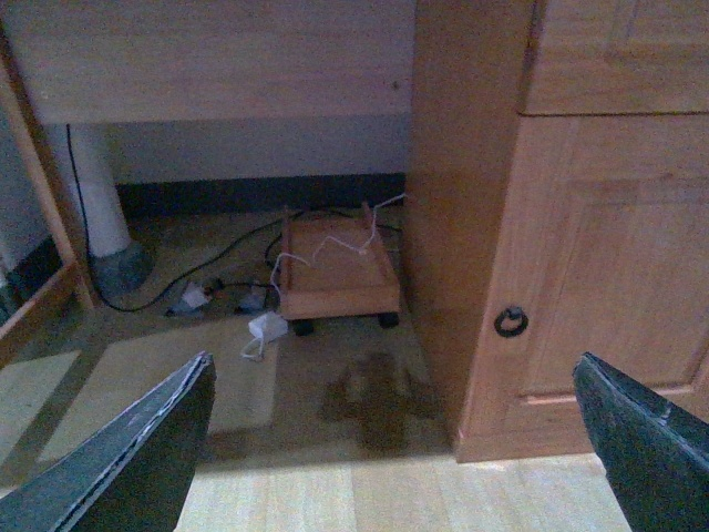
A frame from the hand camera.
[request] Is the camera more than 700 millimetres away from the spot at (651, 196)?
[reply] no
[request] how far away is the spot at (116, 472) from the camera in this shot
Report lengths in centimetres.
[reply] 6.6 centimetres
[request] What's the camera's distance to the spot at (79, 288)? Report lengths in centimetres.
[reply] 97.1 centimetres
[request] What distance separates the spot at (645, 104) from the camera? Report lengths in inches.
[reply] 16.0 inches
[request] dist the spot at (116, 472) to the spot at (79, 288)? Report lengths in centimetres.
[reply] 107.3 centimetres
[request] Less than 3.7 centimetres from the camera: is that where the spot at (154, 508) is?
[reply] no
